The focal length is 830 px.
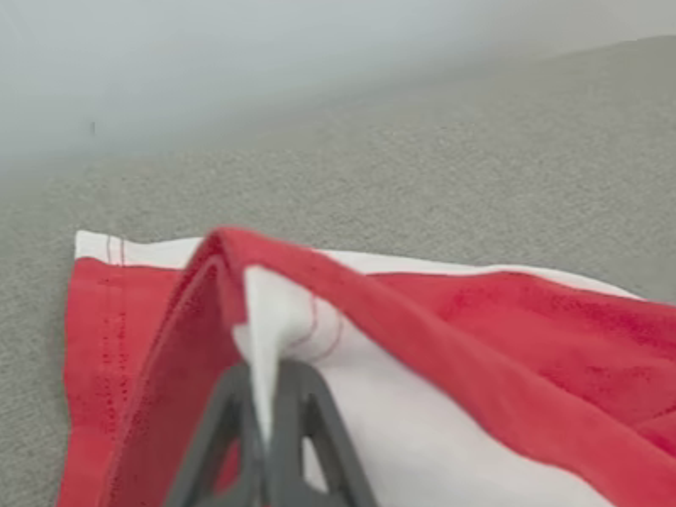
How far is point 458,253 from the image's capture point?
33.2cm

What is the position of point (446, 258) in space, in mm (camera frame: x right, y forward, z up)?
(41, 327, -2)

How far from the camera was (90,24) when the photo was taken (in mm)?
419

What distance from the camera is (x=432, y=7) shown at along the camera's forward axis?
55.9 cm

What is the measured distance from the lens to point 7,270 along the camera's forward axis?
26.8 centimetres

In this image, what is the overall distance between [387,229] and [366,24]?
0.799 ft

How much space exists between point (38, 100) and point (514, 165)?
24.6 centimetres

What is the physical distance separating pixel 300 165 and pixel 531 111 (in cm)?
14.1

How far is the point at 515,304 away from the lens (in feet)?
1.026

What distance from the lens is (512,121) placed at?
419 millimetres

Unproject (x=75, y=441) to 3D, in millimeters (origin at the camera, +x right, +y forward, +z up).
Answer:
(-74, 225, -53)

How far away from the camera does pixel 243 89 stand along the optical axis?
51.4 cm

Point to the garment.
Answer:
(614, 428)

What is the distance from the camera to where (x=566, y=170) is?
397 millimetres
